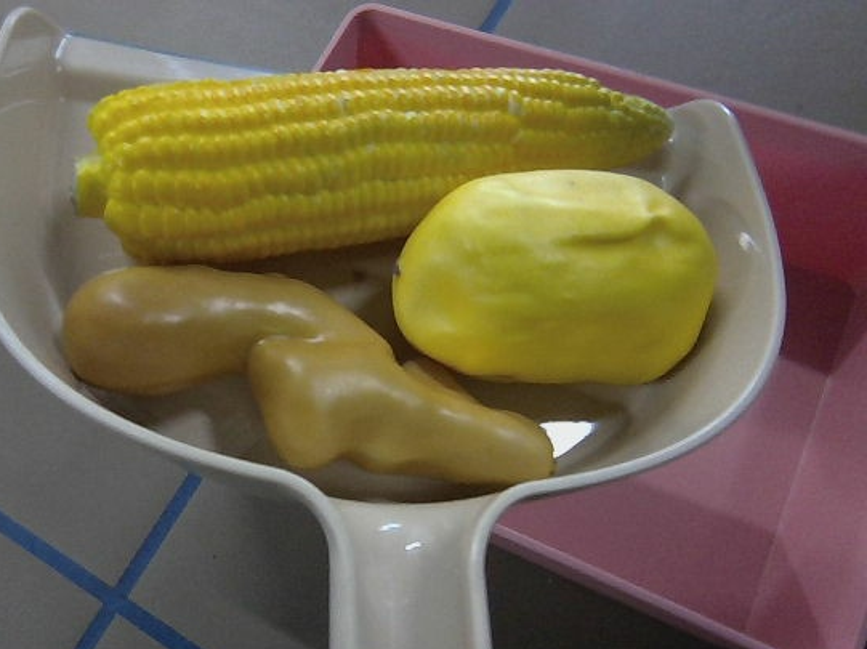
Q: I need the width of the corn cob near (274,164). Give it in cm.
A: 4.3 cm wide.
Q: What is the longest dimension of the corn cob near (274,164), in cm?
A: It measures roughly 17.2 cm.
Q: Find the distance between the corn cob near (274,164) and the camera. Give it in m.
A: Somewhere near 0.185 m.
